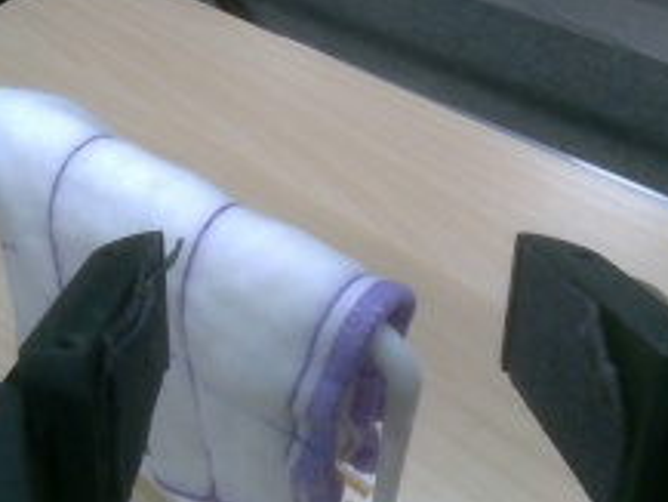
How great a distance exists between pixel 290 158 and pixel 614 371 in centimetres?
37.2

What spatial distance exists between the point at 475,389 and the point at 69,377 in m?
0.300

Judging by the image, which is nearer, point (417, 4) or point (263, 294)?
point (263, 294)

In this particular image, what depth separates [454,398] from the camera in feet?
1.117

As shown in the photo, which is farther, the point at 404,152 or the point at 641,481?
the point at 404,152

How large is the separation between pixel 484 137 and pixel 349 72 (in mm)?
112

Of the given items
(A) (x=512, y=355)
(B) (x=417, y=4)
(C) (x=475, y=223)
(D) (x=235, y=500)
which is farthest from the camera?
(B) (x=417, y=4)

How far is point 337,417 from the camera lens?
150 millimetres

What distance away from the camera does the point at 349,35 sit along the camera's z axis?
154.4 cm

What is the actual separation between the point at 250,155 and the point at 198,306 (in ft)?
0.994

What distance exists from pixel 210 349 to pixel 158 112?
35.0 cm

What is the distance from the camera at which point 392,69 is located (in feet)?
4.830

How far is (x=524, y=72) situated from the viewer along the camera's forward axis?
1449mm

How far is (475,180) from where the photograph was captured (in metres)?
0.427

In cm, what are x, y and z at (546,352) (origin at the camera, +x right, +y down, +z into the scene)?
(2.9, 1.4, 9.7)

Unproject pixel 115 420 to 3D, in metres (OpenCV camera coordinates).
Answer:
(-0.024, 0.019, 0.073)

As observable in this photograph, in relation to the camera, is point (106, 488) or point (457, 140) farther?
point (457, 140)

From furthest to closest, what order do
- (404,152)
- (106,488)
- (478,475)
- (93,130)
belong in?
(404,152), (478,475), (93,130), (106,488)

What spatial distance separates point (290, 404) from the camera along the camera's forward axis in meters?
0.151

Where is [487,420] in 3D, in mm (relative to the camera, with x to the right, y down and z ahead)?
(74, 82, 334)

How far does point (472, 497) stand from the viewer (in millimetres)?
312

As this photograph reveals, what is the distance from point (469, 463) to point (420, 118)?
23.6 centimetres

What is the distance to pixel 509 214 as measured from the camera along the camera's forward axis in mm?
411
